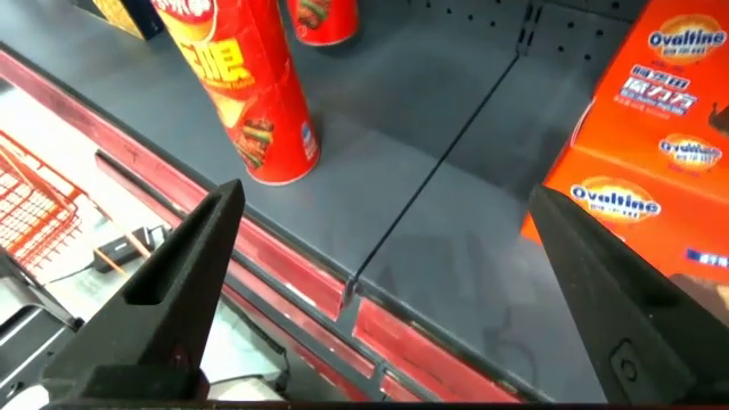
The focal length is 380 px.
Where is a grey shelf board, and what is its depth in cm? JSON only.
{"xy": [399, 85], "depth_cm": 38.0}
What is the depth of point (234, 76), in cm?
22.4
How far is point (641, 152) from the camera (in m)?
0.19
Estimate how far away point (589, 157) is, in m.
0.20
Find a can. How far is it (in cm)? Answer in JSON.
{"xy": [226, 32], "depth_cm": 20.1}
